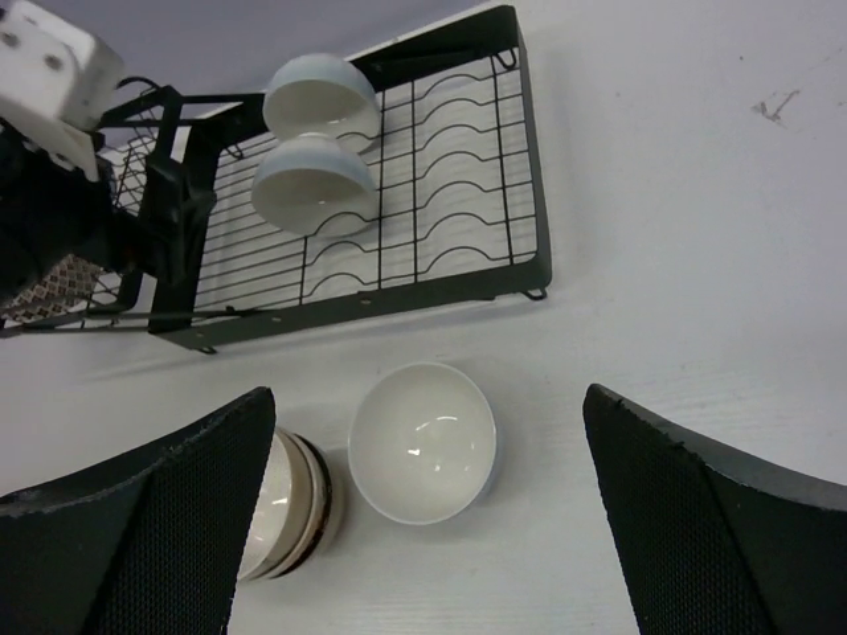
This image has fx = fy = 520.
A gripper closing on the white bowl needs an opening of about 11.8 cm.
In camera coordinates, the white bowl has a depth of 44.2 cm.
